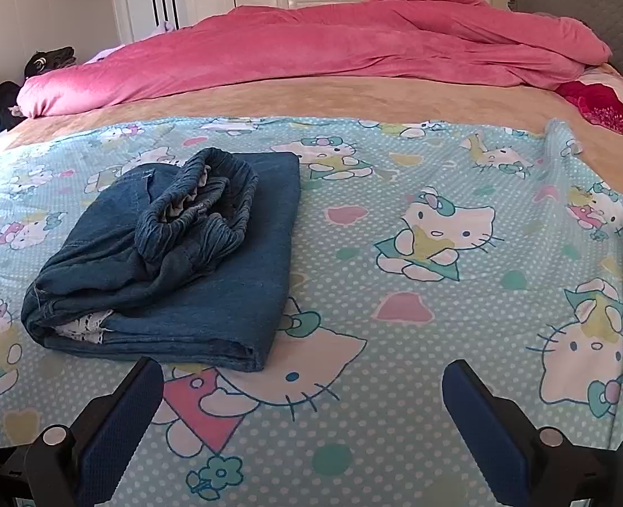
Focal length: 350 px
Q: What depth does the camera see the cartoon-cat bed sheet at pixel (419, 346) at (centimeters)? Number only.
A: 18.7
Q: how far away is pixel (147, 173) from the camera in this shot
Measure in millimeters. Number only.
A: 267
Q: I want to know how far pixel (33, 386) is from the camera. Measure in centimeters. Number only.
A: 17.0
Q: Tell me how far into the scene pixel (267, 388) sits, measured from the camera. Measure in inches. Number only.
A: 6.7
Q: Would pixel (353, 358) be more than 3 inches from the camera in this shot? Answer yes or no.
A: yes
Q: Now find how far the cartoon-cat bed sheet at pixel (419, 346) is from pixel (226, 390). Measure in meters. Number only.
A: 0.110
